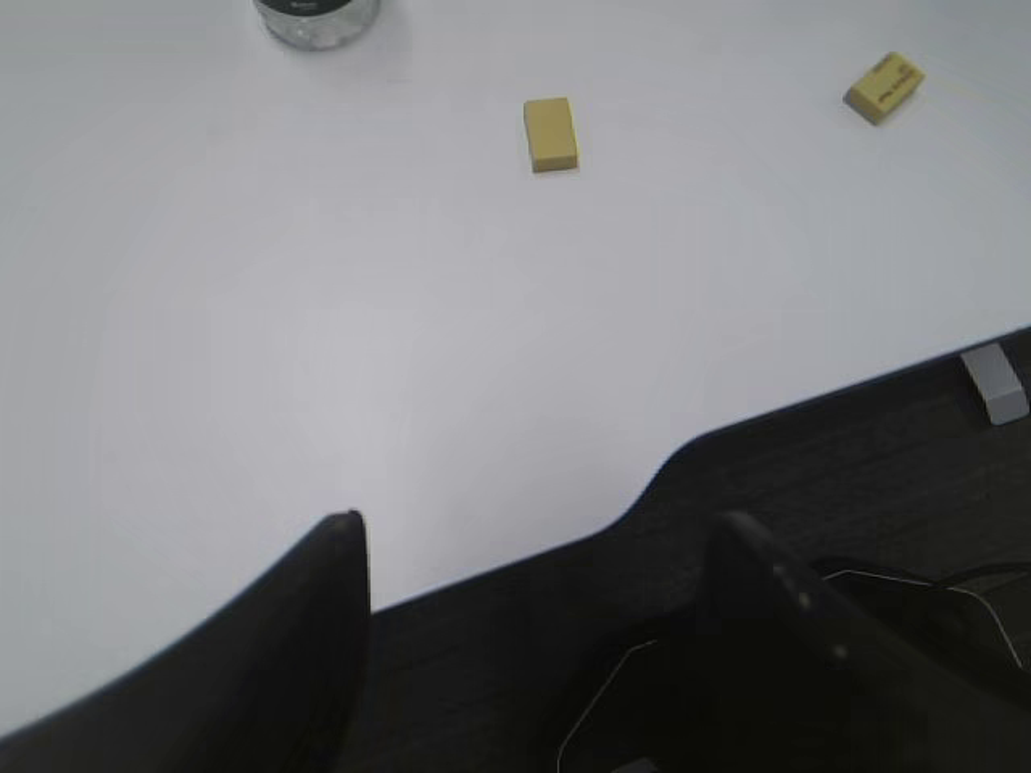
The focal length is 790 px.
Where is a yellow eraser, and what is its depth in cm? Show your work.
Position in the image: (550, 119)
Endpoints: (545, 100), (557, 170)
Apparent size = sqrt((557 - 545)**2 + (170 - 100)**2) = 71 px
Physical size ~ 3.4 cm
Distance from the camera = focal length * physical size / apparent size = 790 * 3.4 / 71 = 37.8 cm
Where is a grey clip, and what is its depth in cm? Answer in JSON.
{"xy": [1001, 387], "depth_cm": 108.1}
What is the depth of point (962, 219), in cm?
37.3
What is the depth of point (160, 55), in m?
0.392
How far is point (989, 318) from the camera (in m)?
0.356
